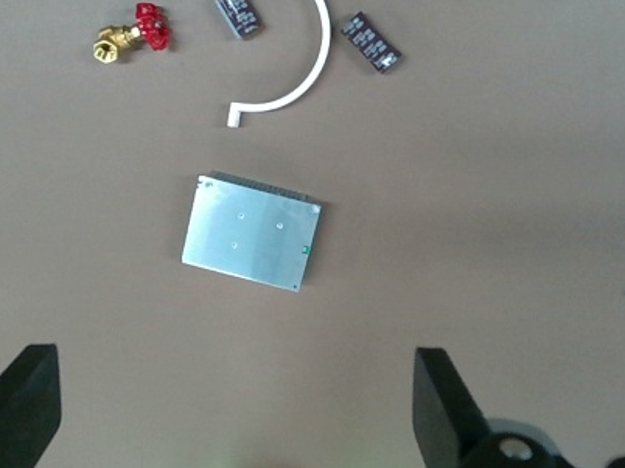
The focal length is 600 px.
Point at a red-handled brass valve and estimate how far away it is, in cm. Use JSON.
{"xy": [150, 30], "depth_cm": 60.2}
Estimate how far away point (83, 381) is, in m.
0.721
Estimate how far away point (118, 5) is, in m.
0.643
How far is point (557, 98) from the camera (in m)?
0.622
